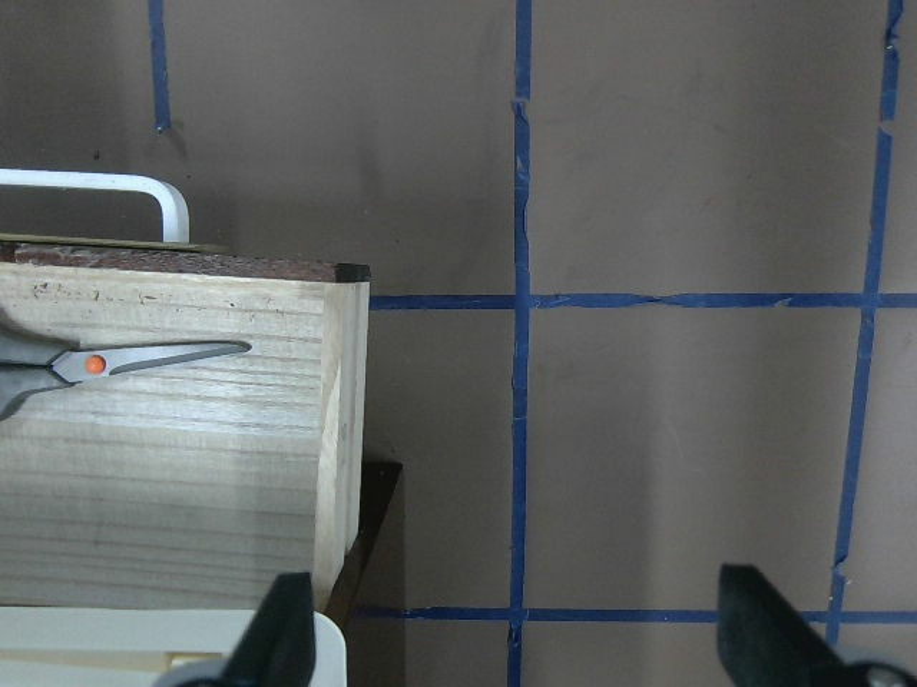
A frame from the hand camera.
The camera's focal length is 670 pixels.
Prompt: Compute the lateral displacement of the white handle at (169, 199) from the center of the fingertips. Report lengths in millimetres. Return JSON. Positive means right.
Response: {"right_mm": -149}

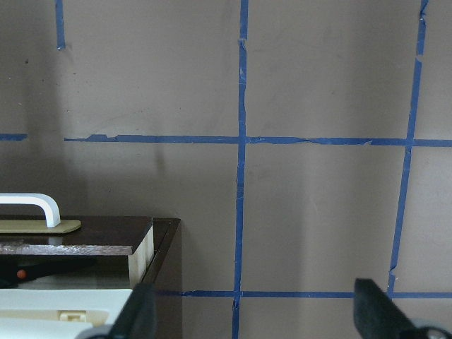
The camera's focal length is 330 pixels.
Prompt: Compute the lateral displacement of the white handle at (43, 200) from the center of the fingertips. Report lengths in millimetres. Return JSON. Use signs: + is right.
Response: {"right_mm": -211}

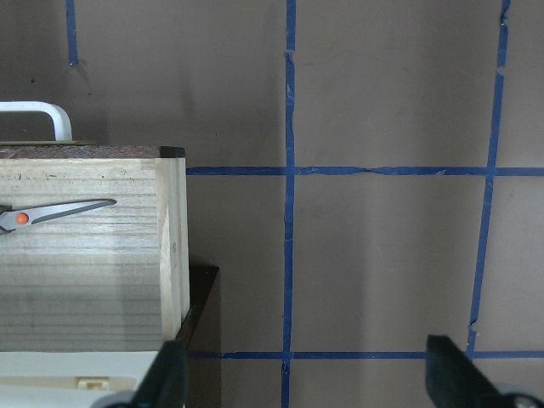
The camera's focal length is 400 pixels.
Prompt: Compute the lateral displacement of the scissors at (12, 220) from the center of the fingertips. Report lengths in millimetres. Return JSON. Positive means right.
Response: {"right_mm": -247}

